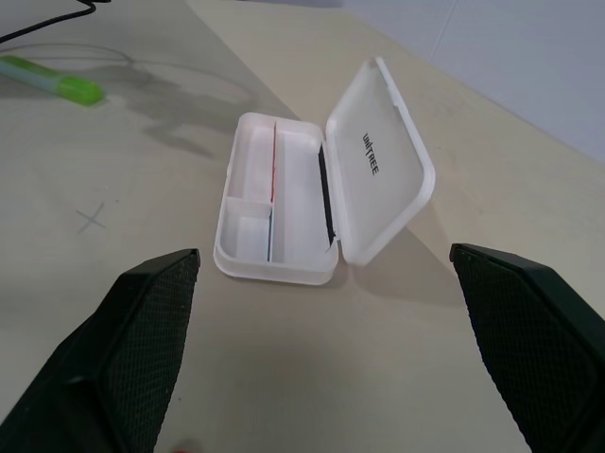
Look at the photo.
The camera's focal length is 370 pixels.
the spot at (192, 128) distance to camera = 15 inches
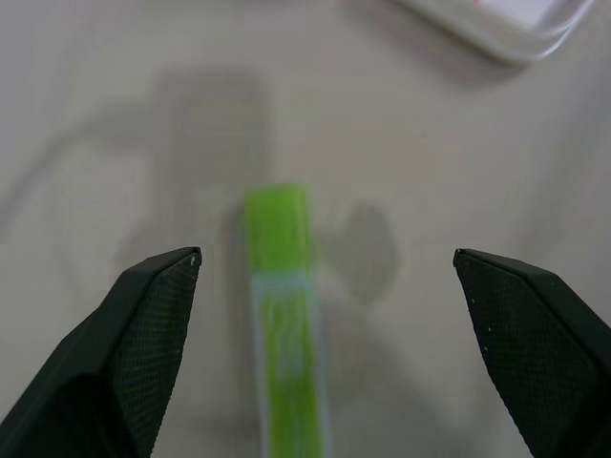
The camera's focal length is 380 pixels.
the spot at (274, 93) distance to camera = 7 inches
